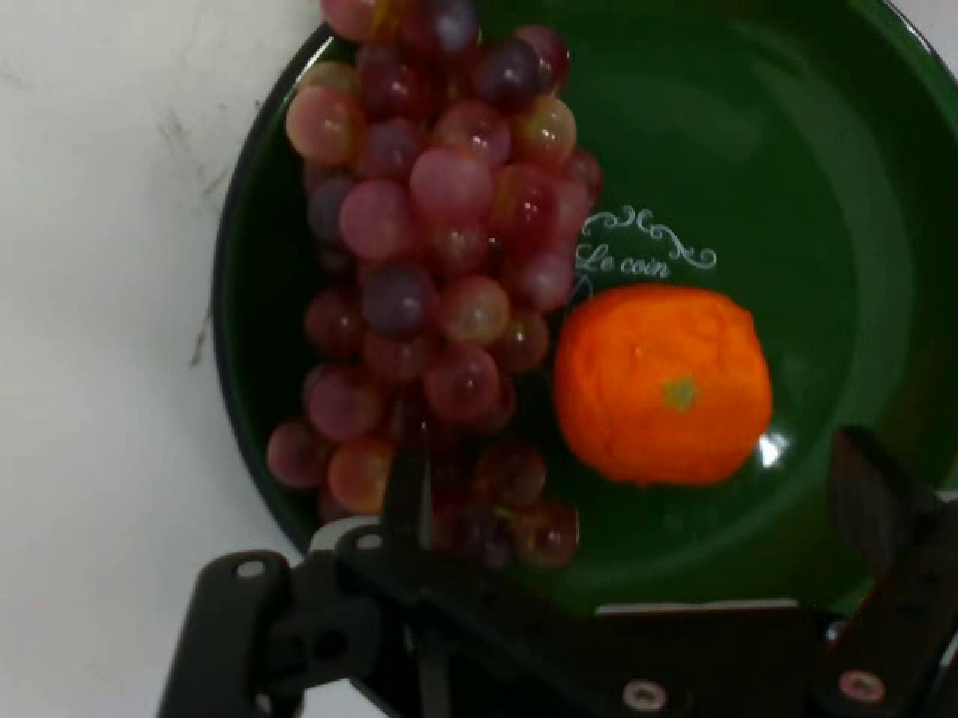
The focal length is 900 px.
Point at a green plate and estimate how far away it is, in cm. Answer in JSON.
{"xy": [773, 141], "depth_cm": 26.9}
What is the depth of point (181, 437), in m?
0.298
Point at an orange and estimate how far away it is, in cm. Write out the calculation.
Pixel: (663, 385)
Edge pixels: (554, 385), (770, 385)
Size in pixels = 770 - 554 = 216 px
Actual size ~ 5.5 cm
Depth = focal length * actual size / size in pixels = 900 * 5.5 / 216 = 22.9 cm
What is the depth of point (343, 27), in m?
0.246
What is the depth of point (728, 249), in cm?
27.4
